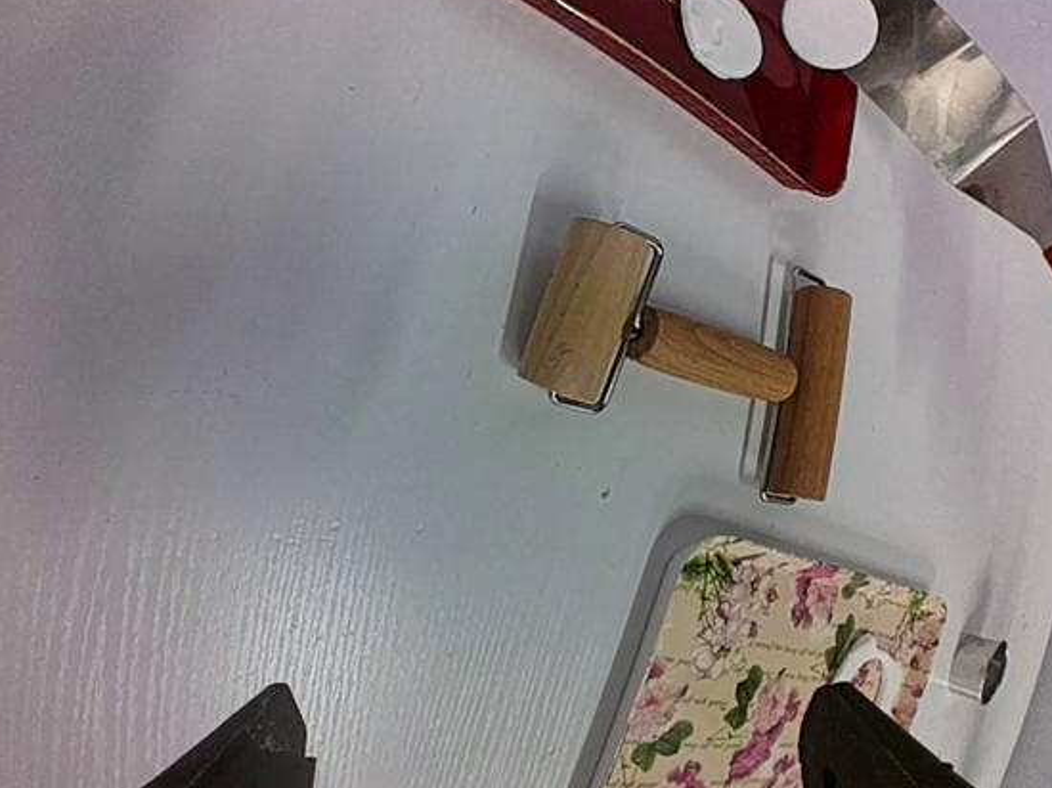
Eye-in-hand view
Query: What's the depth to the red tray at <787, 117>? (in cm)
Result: 32.0cm from the camera.
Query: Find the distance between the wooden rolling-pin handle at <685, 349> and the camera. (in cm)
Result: 24.8cm, roughly.
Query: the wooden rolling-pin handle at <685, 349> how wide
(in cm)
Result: Close to 2.3cm.
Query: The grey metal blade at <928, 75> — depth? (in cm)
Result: Maybe 29.3cm.
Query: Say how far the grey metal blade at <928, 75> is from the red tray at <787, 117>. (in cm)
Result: Looks like 8.8cm.
